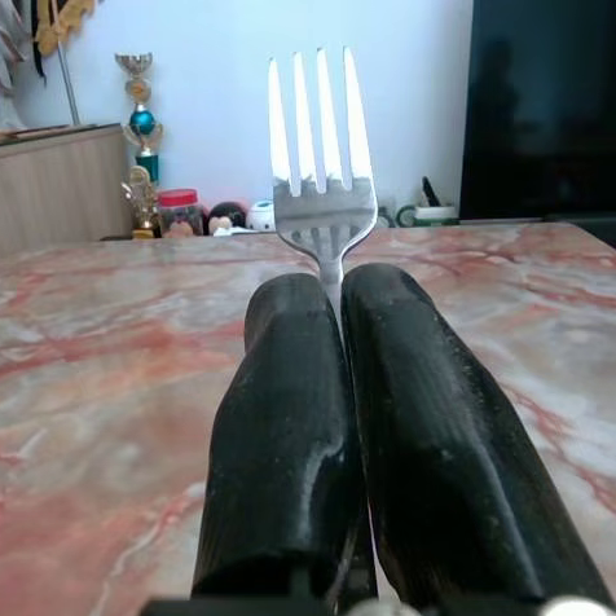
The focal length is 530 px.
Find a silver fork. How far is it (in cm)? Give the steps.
Location: (321, 220)
Edge pixels: (273, 191), (371, 181)
Span in the image = sqrt((371 - 273)^2 + (191 - 181)^2) = 99 px
Actual span ≈ 2.2 cm
Distance = focal length * actual span / span in the image = 530 * 2.2 / 99 = 11.8 cm
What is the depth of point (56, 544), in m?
0.277
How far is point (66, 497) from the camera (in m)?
0.310
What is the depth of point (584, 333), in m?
0.446
